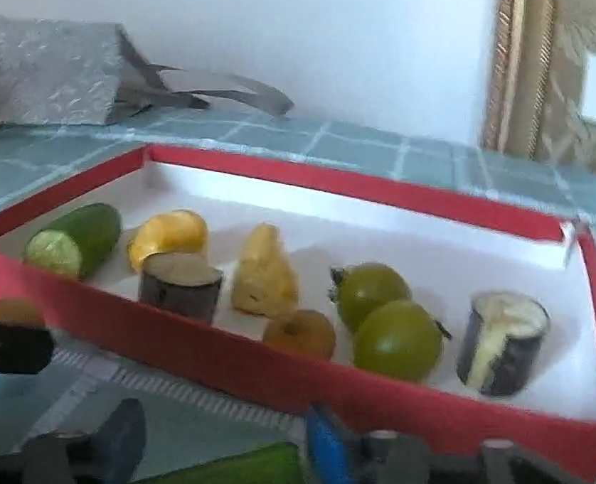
**Question:** Estimate how far from the lens point column 116, row 301 is. (Unit: cm) Leave out the unit.
**Answer:** 20.0

**Question:** What distance is point column 486, row 162 from the camera at (cm)? Leave out the unit.
**Answer:** 56.1

**Question:** Please report the distance between the lens and point column 213, row 390. (Unit: cm) Leave out the unit.
**Answer:** 20.6

**Question:** Point column 509, row 54 is how far from the camera (cm)? Leave out the unit.
**Answer:** 61.6

